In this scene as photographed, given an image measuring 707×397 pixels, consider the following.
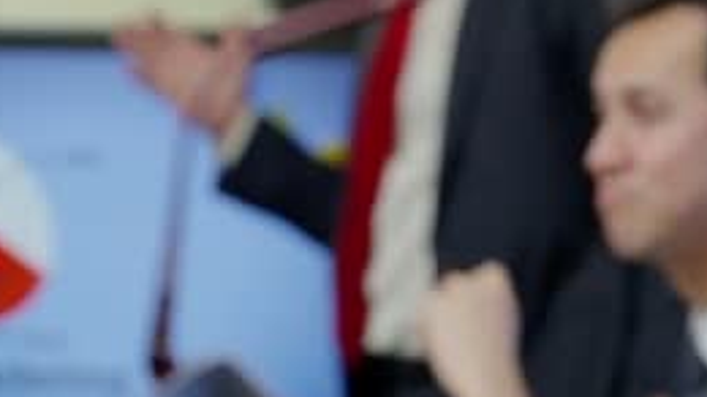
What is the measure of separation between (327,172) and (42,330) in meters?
0.59

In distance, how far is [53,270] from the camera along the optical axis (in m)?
3.93

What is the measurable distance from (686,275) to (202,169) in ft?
4.66

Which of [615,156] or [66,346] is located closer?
[615,156]

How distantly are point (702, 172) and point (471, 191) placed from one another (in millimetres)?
640

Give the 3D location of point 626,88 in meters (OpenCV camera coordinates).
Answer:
(0.27, -0.11, 2.68)

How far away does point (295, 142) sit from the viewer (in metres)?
3.68

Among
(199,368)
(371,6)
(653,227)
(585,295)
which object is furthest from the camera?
(371,6)

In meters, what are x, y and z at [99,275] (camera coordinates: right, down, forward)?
(-0.37, 0.11, 3.94)

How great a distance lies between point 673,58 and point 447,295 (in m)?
0.34

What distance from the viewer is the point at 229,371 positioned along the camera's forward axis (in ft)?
5.30

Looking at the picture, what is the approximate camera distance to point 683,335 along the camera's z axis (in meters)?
2.96

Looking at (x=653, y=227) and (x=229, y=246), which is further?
(x=229, y=246)

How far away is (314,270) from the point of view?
391cm

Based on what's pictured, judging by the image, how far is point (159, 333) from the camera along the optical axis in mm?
3691

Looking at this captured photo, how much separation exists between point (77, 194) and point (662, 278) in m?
1.18

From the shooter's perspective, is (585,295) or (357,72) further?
(357,72)

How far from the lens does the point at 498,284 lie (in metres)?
2.54

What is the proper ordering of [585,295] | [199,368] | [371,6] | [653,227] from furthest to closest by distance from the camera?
[371,6] → [585,295] → [653,227] → [199,368]

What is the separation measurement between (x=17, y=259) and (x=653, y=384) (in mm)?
1278

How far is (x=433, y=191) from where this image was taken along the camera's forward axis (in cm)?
331

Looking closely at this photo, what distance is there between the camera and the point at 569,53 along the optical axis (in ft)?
10.5

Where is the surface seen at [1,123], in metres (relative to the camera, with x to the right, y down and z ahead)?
(-0.51, -0.11, 3.94)
